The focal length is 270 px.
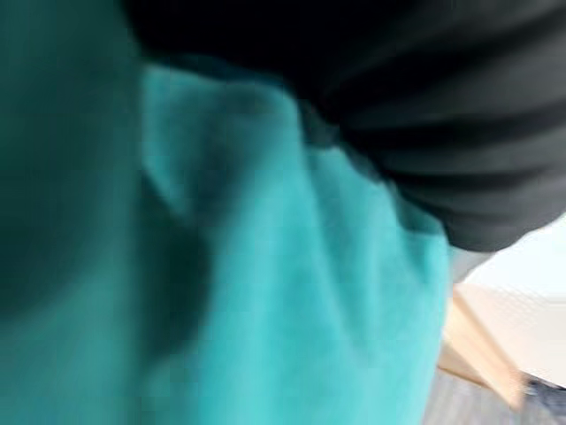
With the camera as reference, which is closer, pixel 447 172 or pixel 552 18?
pixel 552 18

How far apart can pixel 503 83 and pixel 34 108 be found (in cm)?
9.0

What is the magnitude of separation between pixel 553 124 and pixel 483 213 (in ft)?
0.098

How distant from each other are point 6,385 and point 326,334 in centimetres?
6.1

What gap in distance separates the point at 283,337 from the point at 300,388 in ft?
0.044

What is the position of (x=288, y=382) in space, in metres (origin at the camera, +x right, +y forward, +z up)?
(0.000, 0.065, -0.039)

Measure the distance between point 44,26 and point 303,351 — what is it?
8.5 centimetres

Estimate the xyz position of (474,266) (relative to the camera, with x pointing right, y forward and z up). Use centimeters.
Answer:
(9.4, 13.6, -2.3)

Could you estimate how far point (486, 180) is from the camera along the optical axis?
0.251ft

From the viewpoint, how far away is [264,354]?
0.204 ft

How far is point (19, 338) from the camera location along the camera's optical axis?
42 mm

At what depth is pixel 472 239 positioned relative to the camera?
0.350 ft

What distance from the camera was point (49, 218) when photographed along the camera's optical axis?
0.046 m

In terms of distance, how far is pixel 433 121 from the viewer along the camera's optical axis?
0.067 m

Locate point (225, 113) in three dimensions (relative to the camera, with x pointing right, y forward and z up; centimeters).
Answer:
(-1.5, 6.2, 2.5)

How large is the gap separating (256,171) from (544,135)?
0.076 metres

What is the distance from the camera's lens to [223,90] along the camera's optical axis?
2.45 inches

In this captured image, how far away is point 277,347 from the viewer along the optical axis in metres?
0.064

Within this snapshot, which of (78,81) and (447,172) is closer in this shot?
(78,81)

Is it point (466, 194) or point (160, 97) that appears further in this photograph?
point (466, 194)

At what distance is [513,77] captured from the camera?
2.16 inches
